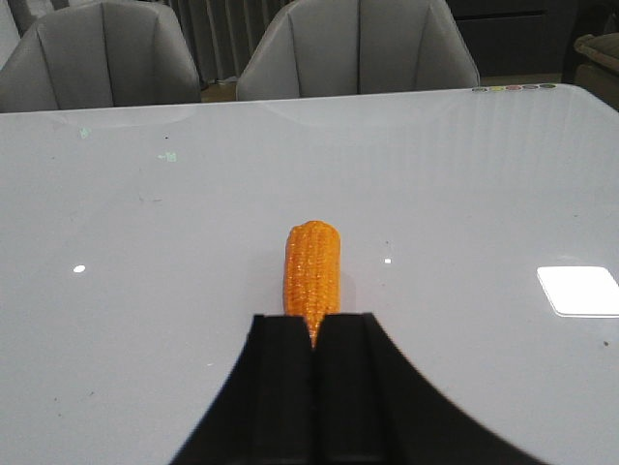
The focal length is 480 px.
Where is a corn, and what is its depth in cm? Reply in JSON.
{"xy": [312, 246], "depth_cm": 37.8}
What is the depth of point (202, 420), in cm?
7.5
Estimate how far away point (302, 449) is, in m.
0.070
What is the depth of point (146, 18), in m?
1.139
